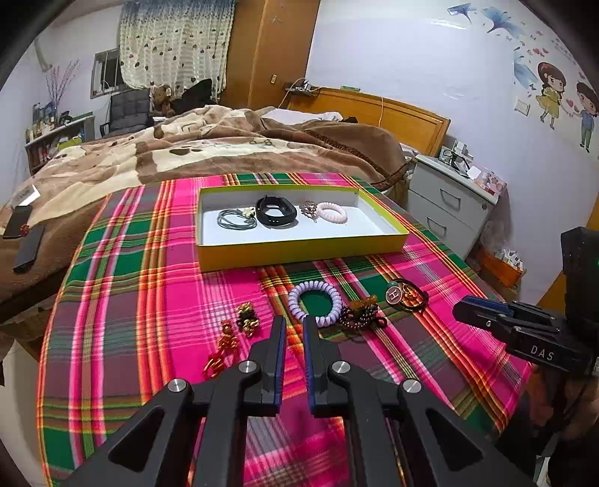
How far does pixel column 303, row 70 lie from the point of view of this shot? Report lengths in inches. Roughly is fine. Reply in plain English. Measured from the camera, pixel column 303, row 70 is 65in away.
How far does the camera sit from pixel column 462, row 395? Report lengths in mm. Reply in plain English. Looking through the camera, pixel column 462, row 395 is about 152mm away.
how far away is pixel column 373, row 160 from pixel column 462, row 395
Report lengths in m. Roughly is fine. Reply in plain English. distance from pixel column 462, row 395 to pixel column 373, row 160 is roughly 0.94m
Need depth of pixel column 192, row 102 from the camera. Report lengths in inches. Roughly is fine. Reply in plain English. Looking through the camera, pixel column 192, row 102 is about 69in away.
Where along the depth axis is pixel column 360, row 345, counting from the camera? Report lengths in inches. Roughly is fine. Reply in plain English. From the viewpoint of this photo, pixel column 360, row 345 is 8in away.
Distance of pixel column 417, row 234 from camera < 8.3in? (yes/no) No
